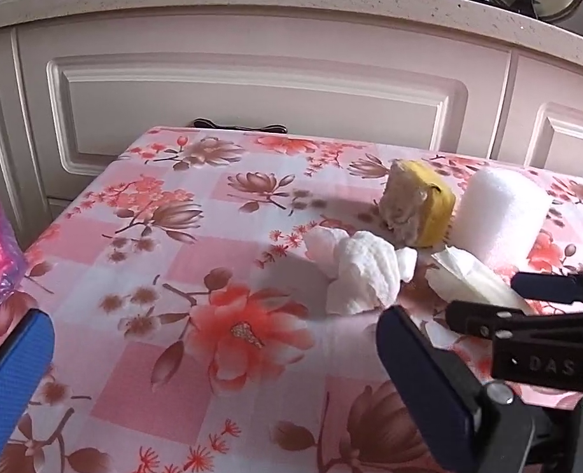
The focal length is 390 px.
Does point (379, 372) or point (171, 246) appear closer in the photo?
point (379, 372)

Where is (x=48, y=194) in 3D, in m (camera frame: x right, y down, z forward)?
(-0.443, -0.073, 0.620)

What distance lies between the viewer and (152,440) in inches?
6.42

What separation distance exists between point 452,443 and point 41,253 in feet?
0.970

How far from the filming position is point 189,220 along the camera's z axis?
1.043 feet

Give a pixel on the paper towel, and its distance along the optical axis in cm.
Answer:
(364, 274), 22.5 cm

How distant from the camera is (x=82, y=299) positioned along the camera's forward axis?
231 mm

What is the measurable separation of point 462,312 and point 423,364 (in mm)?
153

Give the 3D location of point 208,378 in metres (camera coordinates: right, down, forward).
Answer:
(-0.042, 0.077, 0.198)

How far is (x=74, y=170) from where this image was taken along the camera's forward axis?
58.4 centimetres

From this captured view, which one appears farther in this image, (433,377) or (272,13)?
(272,13)

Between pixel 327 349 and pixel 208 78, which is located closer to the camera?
pixel 327 349

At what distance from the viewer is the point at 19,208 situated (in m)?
0.648

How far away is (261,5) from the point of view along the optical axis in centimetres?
40.2

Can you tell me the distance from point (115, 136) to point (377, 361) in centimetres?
50.7

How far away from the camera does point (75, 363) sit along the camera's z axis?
0.623ft

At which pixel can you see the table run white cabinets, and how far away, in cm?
(256,103), 50.2 cm

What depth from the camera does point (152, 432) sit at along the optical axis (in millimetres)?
167

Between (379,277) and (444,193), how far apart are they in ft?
0.332
